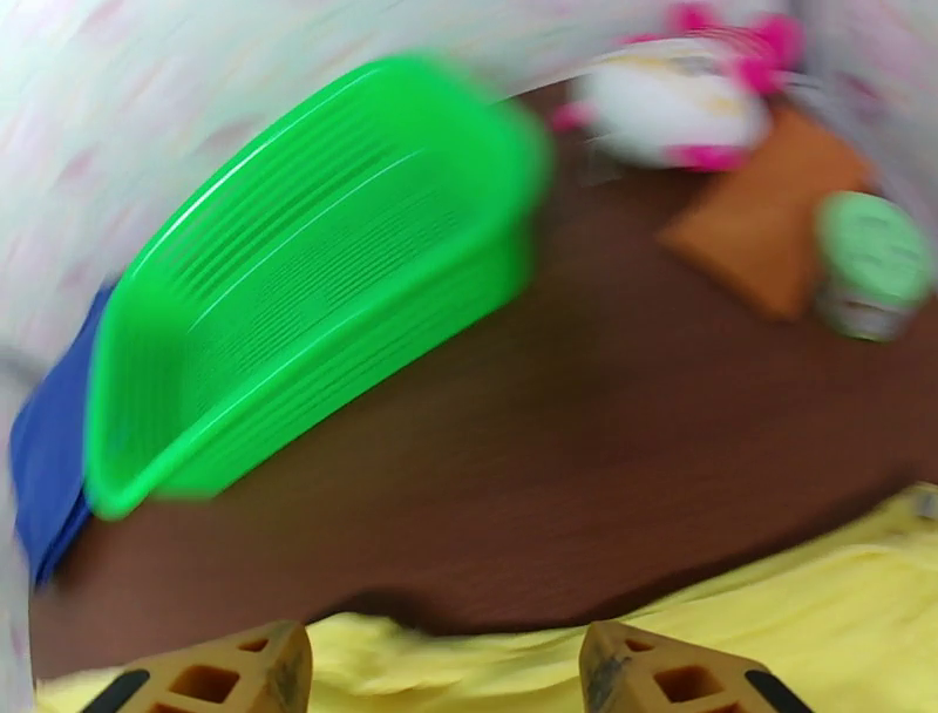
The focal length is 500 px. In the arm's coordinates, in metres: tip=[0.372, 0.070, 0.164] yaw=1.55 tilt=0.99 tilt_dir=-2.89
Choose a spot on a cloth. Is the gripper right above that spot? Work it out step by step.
Cloth: at (838, 612)
Spot straight below the gripper: (586, 616)
Error right in the picture ≈ 0.127 m
Error up in the picture ≈ -0.021 m
Picture right, in the arm's axes = (cos(yaw), sin(yaw)) = (cos(1.55), sin(1.55)) = (0.021, 1.000)
Picture up, in the arm's axes = (-sin(yaw), cos(yaw)) = (-1.000, 0.021)
Move = error right * picture right + error up * picture up = 0.127 * (0.021, 1.000) + (-0.021) * (-1.000, 0.021) = (0.024, 0.127) m
New position = tip + move = (0.372, 0.070) + (0.024, 0.127) = (0.396, 0.197) m
Distance to move = sqrt(0.024^2 + 0.127^2) = 0.129 m
Lined up (within 0.02 m)? 0.129 >= 0.02, so no
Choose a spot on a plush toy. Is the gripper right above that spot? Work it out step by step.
Plush toy: at (672, 100)
Spot straight below the gripper: (586, 616)
Error right in the picture ≈ 0.102 m
Error up in the picture ≈ 0.255 m
Picture right, in the arm's axes = (cos(yaw), sin(yaw)) = (cos(1.55), sin(1.55)) = (0.021, 1.000)
Picture up, in the arm's axes = (-sin(yaw), cos(yaw)) = (-1.000, 0.021)
Move = error right * picture right + error up * picture up = 0.102 * (0.021, 1.000) + 0.255 * (-1.000, 0.021) = (-0.253, 0.107) m
New position = tip + move = (0.372, 0.070) + (-0.253, 0.107) = (0.119, 0.177) m
Distance to move = sqrt((-0.253)^2 + 0.107^2) = 0.275 m
Lined up (within 0.02 m)? 0.275 >= 0.02, so no
